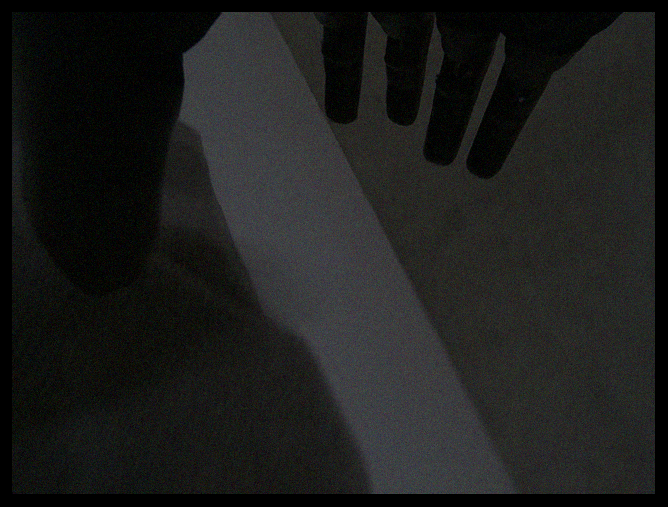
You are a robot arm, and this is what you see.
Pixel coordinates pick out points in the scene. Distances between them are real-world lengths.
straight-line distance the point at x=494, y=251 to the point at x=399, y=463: 331 millimeters
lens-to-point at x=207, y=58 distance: 491 millimeters
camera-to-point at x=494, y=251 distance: 575 millimeters
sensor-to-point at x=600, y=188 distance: 508 millimeters
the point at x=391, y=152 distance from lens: 659 millimeters
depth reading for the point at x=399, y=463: 378 millimeters
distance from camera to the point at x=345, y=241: 525 millimeters
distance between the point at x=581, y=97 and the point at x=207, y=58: 488 millimeters
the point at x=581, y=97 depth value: 520 millimeters
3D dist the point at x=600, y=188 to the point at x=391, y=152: 302 millimeters
